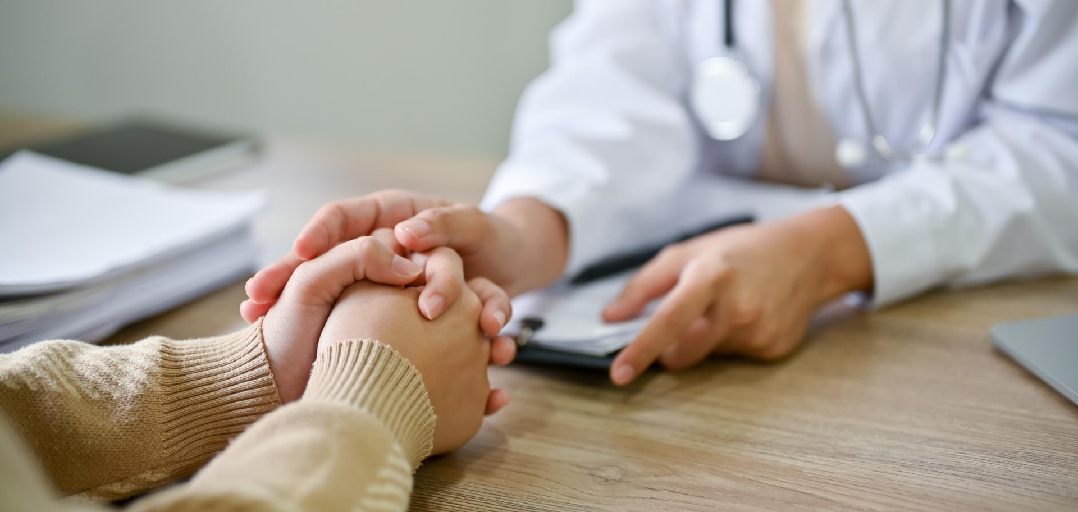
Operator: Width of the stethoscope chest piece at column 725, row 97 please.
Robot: I'd estimate 5.1 cm.
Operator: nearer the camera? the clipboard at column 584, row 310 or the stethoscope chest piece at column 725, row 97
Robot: It looks like the clipboard is nearer.
